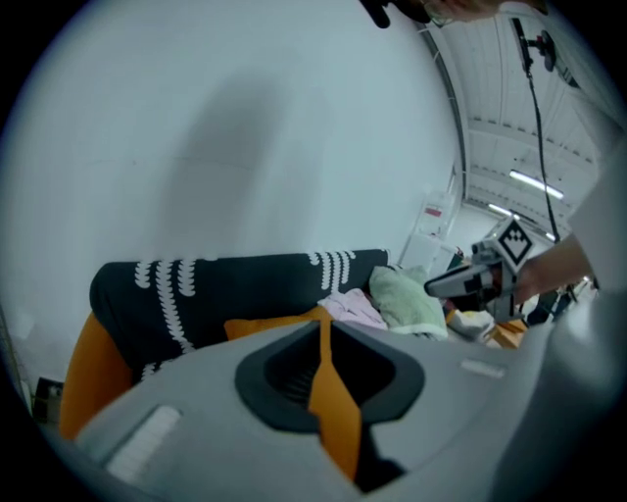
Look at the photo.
1. how far behind the spot at pixel (295, 170), depth-wise, is the spot at pixel (368, 135)?
130 millimetres
2. What's the distance to the spot at pixel (389, 265) from the camera position?
1280 millimetres
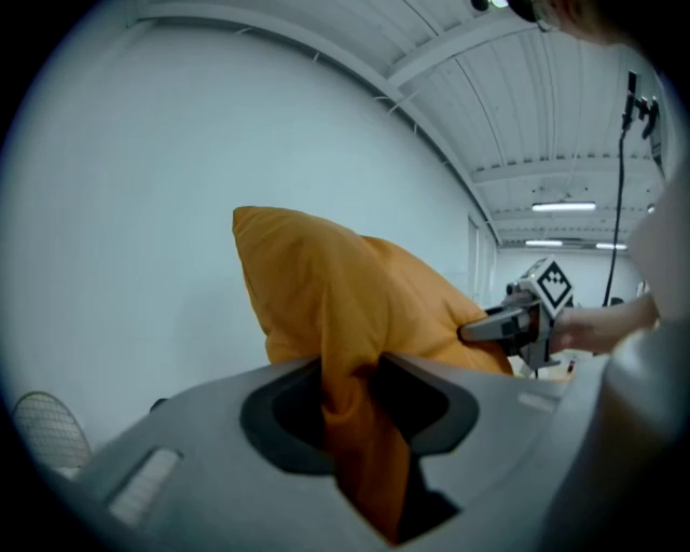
3. how far behind the spot at pixel (222, 342), depth-wise, is the spot at pixel (436, 192)?
1110 millimetres
4. What's the distance to the spot at pixel (352, 214) from the camera position?
1029 millimetres
